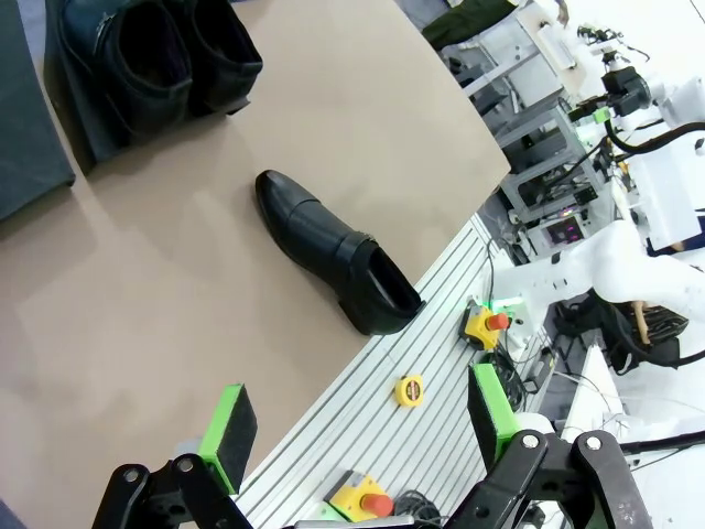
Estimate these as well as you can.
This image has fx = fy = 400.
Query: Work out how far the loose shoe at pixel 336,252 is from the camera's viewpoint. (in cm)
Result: It's 48.1 centimetres away.
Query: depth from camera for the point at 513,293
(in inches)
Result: 37.1 inches, roughly.
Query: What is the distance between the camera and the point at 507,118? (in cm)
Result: 283.1 centimetres, roughly.
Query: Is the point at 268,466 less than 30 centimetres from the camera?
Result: No
